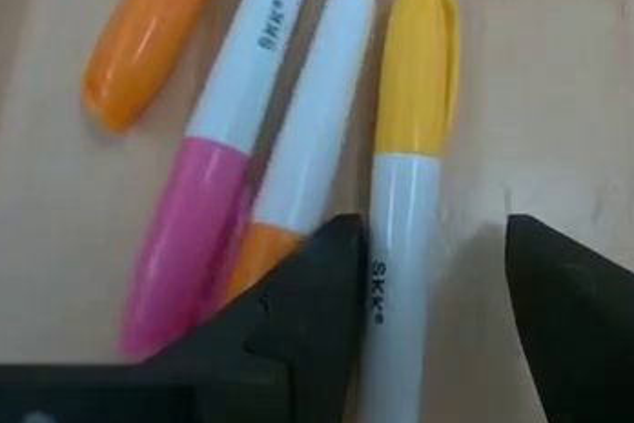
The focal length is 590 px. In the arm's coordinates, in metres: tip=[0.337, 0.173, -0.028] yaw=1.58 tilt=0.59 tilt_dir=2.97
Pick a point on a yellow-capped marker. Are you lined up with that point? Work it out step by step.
Yellow-capped marker: pixel (405, 194)
Spot straight below the gripper: (431, 232)
Gap right in the image ~ -0.008 m
Gap up in the image ~ 0.004 m
Image right, in the arm's axes = (cos(yaw), sin(yaw)) = (cos(1.58), sin(1.58)) = (-0.009, 1.000)
Image up, in the arm's axes = (-sin(yaw), cos(yaw)) = (-1.000, -0.009)
Move = gap right * image right + gap up * image up = -0.008 * (-0.009, 1.000) + 0.004 * (-1.000, -0.009) = (-0.004, -0.008) m
New position = tip + move = (0.337, 0.173) + (-0.004, -0.008) = (0.333, 0.165) m
Distance to move = sqrt((-0.004)**2 + (-0.008)**2) = 0.009 m
Lined up (within 0.02 m)? 0.009 < 0.02, so yes
